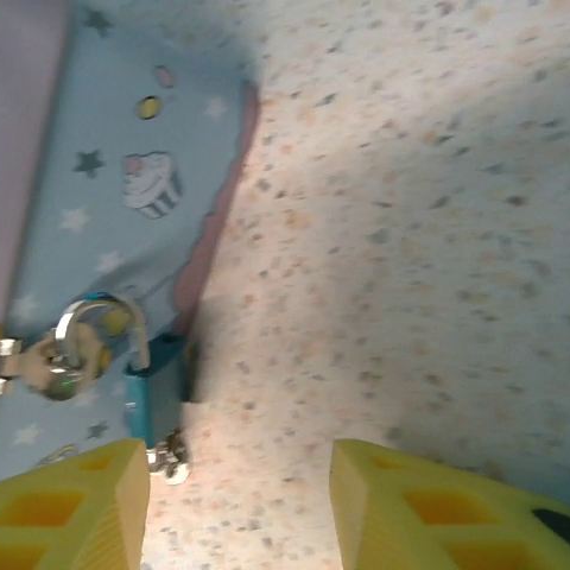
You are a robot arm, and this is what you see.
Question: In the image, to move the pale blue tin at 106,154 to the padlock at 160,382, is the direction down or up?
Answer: down

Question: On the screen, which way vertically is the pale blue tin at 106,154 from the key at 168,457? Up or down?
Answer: up

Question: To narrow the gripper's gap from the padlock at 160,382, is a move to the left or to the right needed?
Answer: left

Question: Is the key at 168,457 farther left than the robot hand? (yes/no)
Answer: yes

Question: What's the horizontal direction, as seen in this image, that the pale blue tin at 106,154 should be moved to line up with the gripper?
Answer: right

